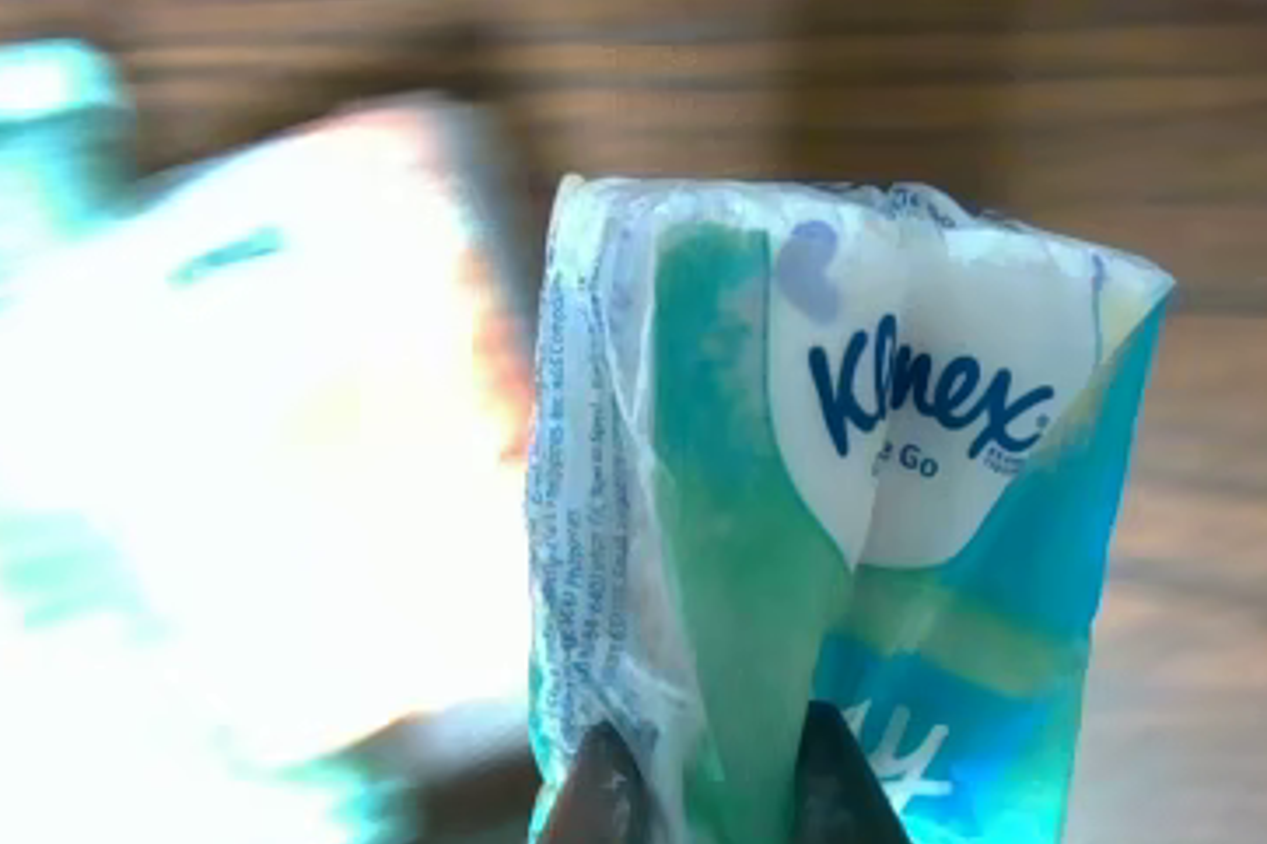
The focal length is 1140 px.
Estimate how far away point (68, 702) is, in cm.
14.9
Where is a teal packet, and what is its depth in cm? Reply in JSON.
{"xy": [841, 362], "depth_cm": 8.4}
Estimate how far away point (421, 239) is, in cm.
13.4
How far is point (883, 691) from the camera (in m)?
0.093
